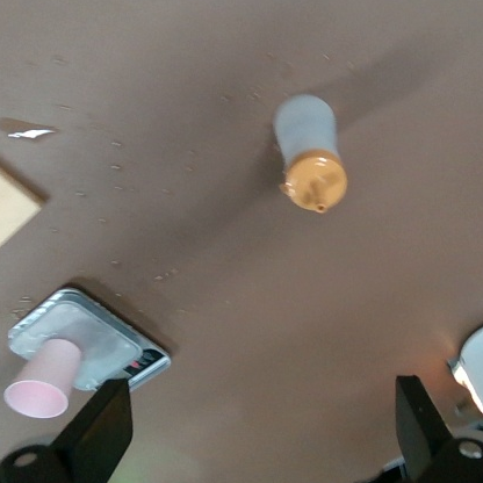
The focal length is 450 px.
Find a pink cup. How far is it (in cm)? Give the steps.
Position in the image: (37, 394)
Opposite edges: (28, 363), (67, 396)
Size in the image = sqrt((67 - 28)^2 + (396 - 363)^2) = 51 px
Real size ≈ 7.0 cm
Depth = focal length * real size / size in the image = 450 * 7.0 / 51 = 61.8 cm
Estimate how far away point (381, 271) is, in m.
0.656
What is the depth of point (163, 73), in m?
0.494
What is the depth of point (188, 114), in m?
0.520
